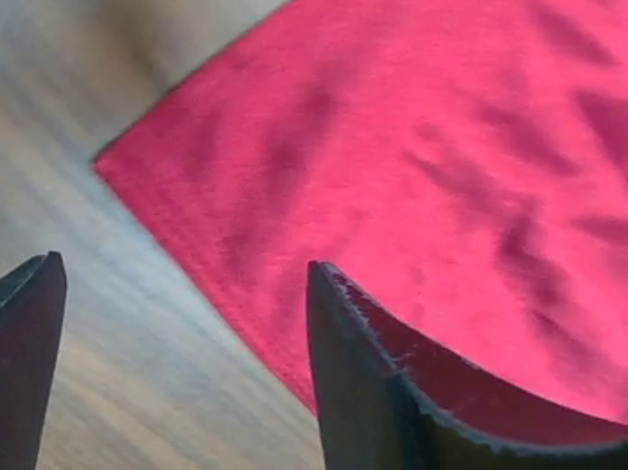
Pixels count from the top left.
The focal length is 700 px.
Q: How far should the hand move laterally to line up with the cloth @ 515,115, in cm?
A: right 9.6 cm
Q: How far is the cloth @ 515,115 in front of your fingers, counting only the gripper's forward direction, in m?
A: 0.066 m
